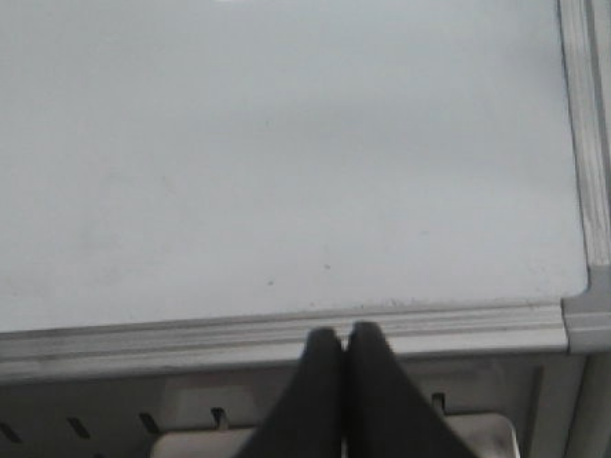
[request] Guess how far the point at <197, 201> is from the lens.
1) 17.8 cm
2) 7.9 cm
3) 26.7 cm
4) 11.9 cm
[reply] 3) 26.7 cm
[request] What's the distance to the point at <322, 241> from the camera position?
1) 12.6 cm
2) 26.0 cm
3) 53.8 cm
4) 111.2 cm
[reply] 2) 26.0 cm
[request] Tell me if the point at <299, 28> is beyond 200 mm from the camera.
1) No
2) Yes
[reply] 2) Yes
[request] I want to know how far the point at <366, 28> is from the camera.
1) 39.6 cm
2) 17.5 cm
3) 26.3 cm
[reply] 3) 26.3 cm
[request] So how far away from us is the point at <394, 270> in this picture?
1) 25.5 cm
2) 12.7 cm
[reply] 1) 25.5 cm
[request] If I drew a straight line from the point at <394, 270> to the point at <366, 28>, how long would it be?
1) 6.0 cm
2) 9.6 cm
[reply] 2) 9.6 cm
